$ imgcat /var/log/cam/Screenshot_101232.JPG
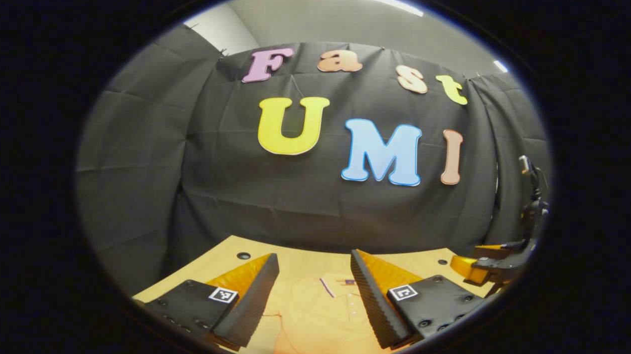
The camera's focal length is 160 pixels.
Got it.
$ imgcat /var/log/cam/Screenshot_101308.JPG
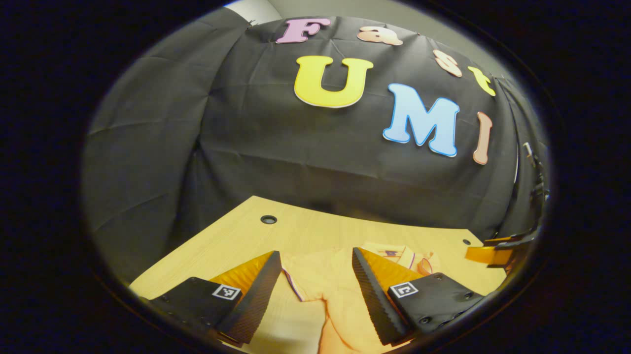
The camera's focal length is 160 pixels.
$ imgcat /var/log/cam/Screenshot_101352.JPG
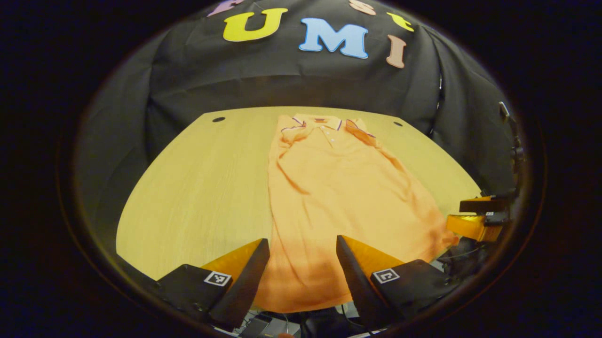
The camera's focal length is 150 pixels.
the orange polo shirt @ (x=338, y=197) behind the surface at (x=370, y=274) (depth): 18.5cm.
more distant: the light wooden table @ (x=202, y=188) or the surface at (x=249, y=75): The surface at (x=249, y=75).
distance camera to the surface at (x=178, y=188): 23.5cm.
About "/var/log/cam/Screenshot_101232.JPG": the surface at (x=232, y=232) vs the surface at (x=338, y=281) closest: The surface at (x=338, y=281).
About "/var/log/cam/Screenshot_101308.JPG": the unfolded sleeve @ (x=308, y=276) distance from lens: 29.6cm.
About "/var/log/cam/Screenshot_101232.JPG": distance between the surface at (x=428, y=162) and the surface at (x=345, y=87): 61.4cm.
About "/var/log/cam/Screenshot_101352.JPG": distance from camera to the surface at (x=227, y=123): 50.7cm.
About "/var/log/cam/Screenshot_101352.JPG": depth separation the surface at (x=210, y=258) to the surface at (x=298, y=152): 20.0cm.
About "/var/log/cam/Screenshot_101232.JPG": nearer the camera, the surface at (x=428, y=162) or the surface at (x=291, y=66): The surface at (x=428, y=162).
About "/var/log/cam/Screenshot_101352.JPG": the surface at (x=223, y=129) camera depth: 46.3cm.
